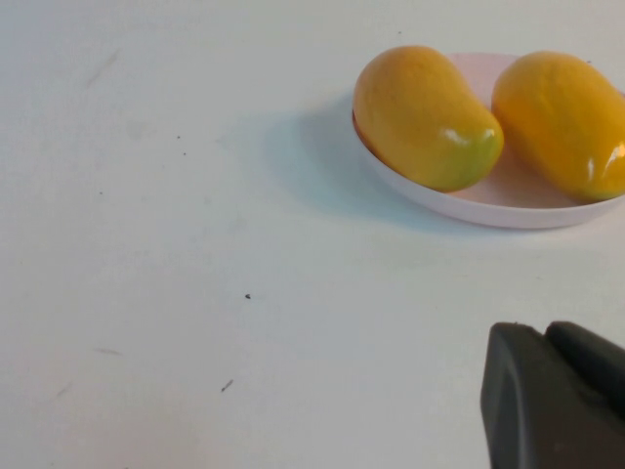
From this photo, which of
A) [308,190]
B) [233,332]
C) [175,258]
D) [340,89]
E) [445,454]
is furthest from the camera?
[340,89]

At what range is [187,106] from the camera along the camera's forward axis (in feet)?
1.371

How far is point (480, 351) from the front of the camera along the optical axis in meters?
0.261

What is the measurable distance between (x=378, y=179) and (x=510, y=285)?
10.4 cm

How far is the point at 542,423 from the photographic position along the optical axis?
76 mm

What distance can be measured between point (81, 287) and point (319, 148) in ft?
0.556

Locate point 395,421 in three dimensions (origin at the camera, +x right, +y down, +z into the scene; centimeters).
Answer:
(3.5, 7.2, 23.7)

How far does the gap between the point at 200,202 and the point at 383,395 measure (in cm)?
15.9

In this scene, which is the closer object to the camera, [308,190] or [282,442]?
[282,442]

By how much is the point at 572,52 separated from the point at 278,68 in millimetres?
236

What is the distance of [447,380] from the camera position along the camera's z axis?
250mm

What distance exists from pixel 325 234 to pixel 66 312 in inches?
5.29

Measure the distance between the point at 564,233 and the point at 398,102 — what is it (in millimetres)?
113

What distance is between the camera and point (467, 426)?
0.771ft

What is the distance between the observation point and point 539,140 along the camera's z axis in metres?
0.316

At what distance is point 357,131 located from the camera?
1.130 feet

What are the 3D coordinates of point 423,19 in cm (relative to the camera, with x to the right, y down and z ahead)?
(10.2, -19.9, 52.8)

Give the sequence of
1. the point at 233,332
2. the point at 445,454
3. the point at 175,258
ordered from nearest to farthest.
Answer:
the point at 445,454
the point at 233,332
the point at 175,258

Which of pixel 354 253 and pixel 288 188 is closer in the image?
pixel 354 253

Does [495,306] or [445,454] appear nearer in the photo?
[445,454]

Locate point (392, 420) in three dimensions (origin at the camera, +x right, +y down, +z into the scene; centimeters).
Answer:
(3.3, 7.1, 23.7)

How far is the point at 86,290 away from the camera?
0.292 m

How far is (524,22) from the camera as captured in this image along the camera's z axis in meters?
0.520
